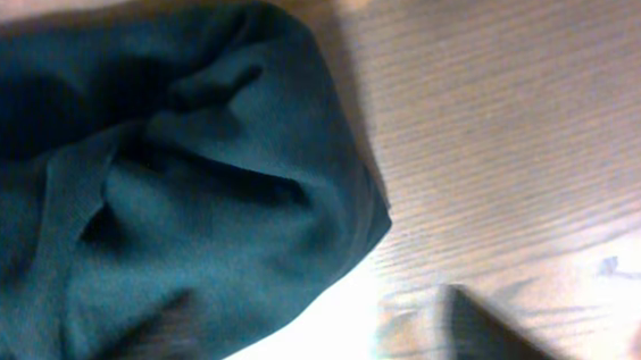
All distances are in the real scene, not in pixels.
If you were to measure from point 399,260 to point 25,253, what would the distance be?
0.172m

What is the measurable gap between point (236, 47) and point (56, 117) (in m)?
0.074

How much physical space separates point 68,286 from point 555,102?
0.680 ft

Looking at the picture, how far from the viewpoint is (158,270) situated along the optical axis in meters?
0.112

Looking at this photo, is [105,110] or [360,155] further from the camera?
[360,155]

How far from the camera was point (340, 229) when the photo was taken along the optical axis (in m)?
0.124

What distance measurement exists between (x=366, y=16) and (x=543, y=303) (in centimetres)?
23.1

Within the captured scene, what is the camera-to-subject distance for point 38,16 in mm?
127

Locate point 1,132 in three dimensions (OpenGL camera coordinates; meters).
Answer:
(-0.114, 0.017, -0.130)

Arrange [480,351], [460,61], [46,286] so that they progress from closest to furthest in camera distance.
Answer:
1. [480,351]
2. [46,286]
3. [460,61]

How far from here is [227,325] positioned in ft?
0.457

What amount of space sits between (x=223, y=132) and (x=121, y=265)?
5.0cm

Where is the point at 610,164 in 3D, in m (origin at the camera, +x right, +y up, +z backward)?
(0.156, 0.009, -0.197)

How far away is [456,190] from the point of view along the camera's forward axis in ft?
0.629

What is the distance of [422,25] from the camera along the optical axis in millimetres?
147

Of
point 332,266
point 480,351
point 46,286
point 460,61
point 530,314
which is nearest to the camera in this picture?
point 480,351

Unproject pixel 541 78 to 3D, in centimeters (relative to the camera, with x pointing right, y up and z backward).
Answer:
(10.0, 4.6, -16.6)

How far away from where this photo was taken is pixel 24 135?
132 millimetres

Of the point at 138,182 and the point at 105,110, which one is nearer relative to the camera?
the point at 138,182

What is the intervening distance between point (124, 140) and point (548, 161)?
0.194m

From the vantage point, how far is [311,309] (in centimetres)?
22.4

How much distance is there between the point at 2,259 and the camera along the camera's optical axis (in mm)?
100

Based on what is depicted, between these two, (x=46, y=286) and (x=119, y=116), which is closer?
(x=46, y=286)
